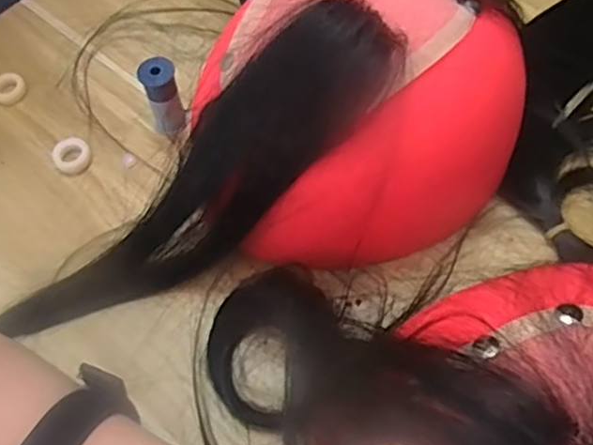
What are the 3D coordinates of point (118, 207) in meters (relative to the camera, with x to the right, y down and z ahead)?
(-0.110, -0.010, 0.385)

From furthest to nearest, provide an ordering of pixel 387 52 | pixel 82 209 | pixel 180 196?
pixel 82 209, pixel 180 196, pixel 387 52

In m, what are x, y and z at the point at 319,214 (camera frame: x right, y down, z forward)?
(0.010, -0.004, 0.296)

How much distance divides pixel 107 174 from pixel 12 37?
15.0cm

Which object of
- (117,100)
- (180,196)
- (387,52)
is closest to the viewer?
(387,52)

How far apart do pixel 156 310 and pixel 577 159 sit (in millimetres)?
265

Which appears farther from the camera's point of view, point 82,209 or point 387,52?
point 82,209

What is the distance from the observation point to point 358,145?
0.926ft

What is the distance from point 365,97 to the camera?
275mm

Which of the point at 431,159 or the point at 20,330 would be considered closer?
the point at 431,159

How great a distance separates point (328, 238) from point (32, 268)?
0.181 metres

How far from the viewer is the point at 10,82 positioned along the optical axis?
425mm

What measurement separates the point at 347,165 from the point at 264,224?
51 millimetres

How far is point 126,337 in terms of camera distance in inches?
13.57

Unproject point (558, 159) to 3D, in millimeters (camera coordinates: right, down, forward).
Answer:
(158, -39, 386)

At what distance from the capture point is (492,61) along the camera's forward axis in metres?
0.298

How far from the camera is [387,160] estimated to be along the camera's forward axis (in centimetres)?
28.7

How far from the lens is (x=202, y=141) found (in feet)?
0.996

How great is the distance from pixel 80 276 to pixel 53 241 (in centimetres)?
3.6

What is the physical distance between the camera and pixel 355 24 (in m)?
0.273

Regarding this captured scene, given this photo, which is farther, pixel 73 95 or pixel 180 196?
pixel 73 95

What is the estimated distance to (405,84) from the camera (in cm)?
27.9
